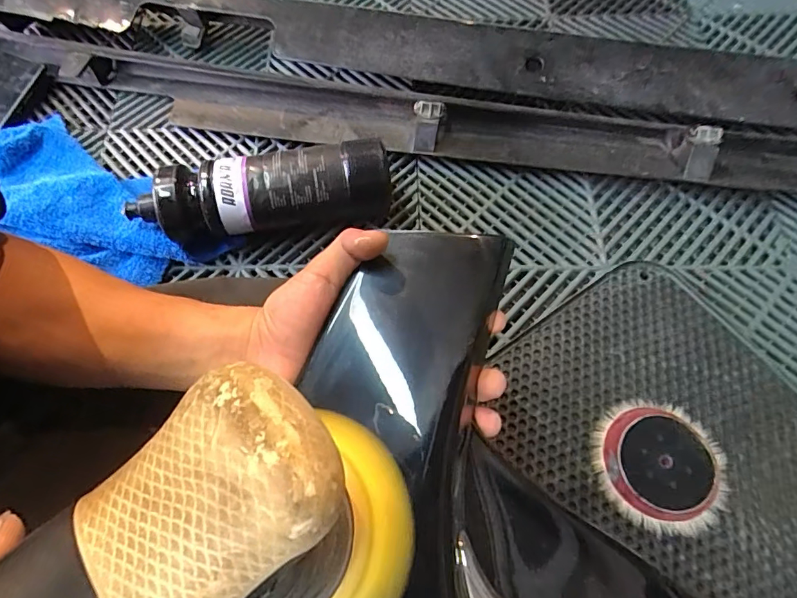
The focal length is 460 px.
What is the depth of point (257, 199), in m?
0.464
